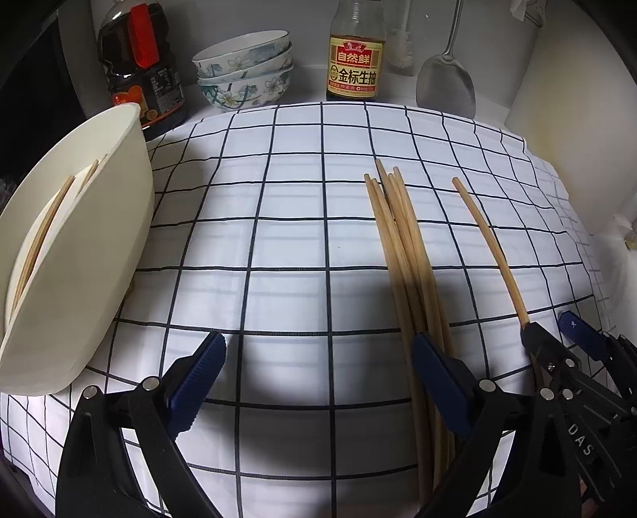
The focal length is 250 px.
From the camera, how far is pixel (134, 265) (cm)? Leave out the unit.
13
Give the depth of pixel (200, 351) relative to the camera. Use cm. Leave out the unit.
9
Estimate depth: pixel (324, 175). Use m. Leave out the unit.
0.19
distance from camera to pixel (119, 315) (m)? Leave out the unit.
0.12
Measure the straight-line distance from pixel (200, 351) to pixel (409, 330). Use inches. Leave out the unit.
4
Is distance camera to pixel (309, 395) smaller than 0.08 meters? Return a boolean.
False
